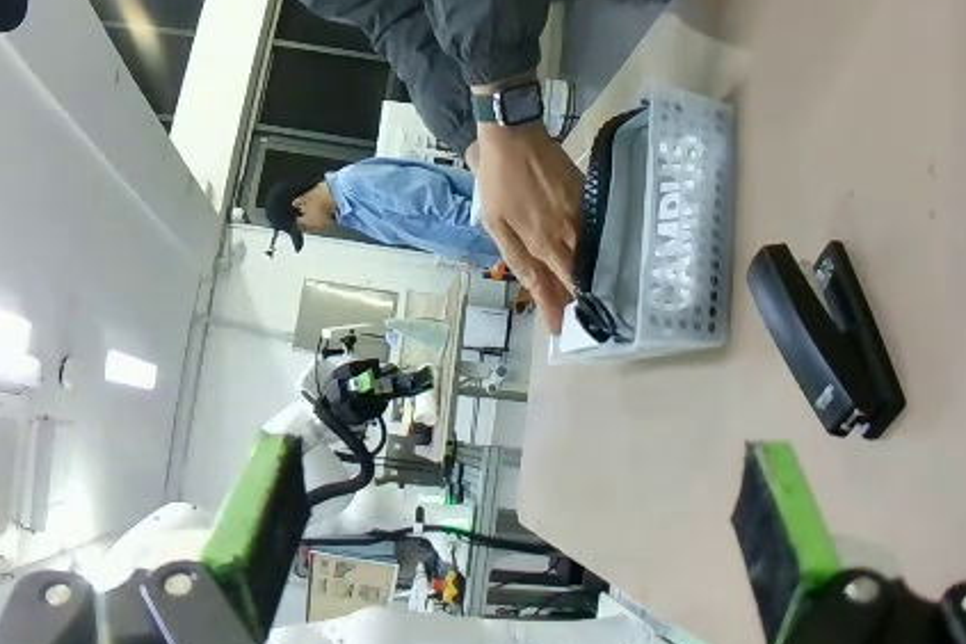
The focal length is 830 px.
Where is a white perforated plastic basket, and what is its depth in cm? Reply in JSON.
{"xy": [686, 284], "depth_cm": 59.0}
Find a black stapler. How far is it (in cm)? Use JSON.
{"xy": [832, 348], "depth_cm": 38.4}
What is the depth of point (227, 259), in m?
5.731
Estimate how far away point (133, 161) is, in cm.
406.6
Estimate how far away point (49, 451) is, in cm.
321.3
